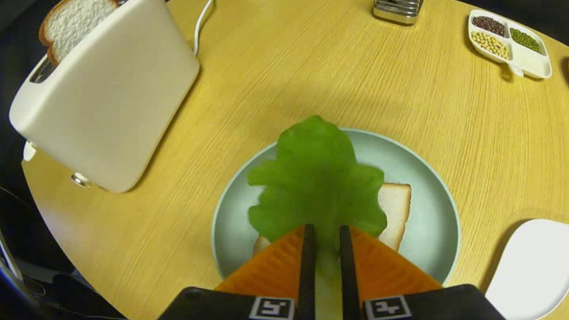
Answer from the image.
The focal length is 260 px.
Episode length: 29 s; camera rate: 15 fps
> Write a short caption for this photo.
A gripper holds a green leaf over bread on a plate, with a toaster nearby.
> What is the depth value of the white toaster at pixel (112,88) (cm)? Roughly is fine. Leave out the unit.
20
> Distance of the spot at (420,249) from the lens (cm)? Roughly is fine. Leave out the unit.
18
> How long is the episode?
The episode is 29 s long.
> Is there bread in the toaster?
Yes, there is.
> Tell me: the round wooden table at pixel (307,61) or the pale green plate at pixel (432,191), which is nearer the camera?
pale green plate
> Need depth of the spot at (355,64) from the camera. In cm, please. Roughly is fine. Leave out the unit.
30
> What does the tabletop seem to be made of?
It seems to be made of light wood.
